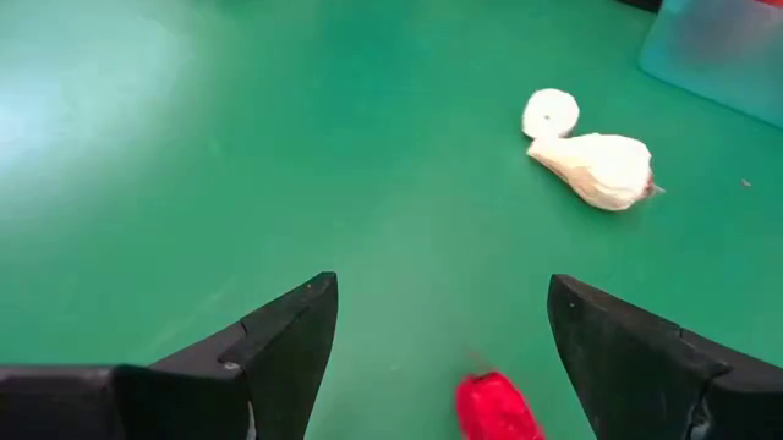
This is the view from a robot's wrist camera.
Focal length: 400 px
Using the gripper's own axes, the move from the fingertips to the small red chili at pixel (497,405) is 3.0 cm right, 6.3 cm down and 2.4 cm forward.
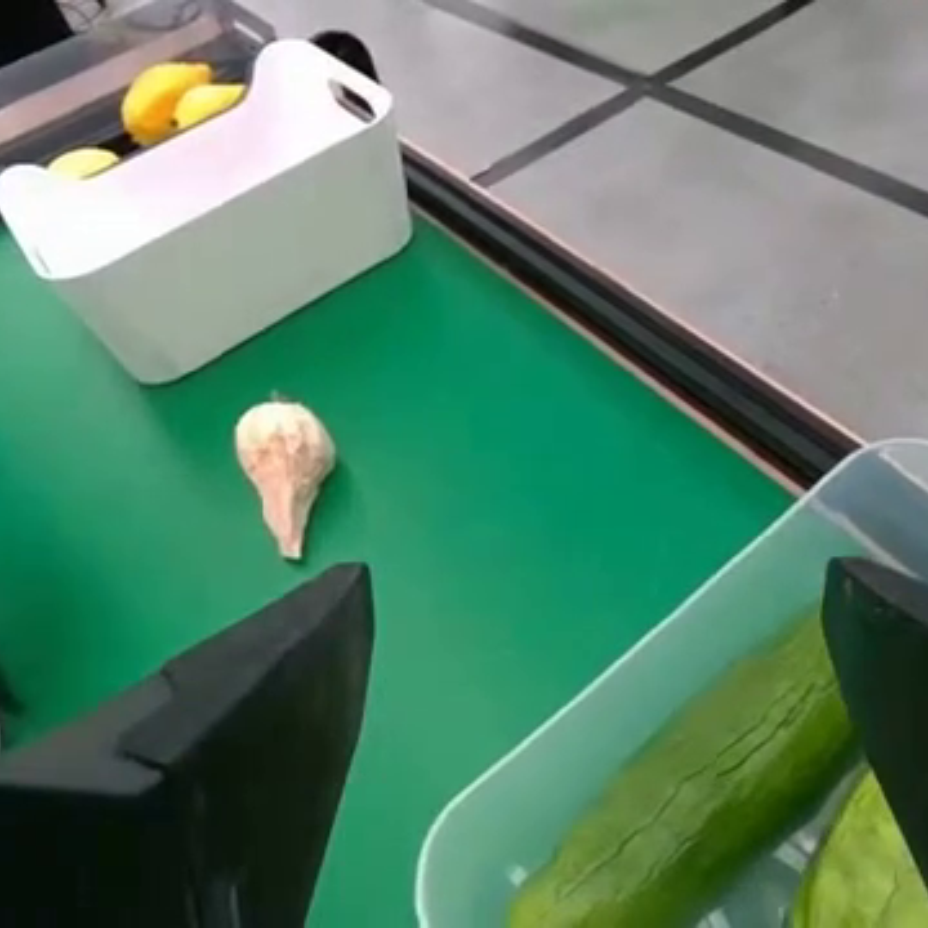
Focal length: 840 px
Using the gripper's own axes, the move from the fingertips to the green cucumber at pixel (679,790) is 3.7 cm right, 11.2 cm down and 8.9 cm forward.
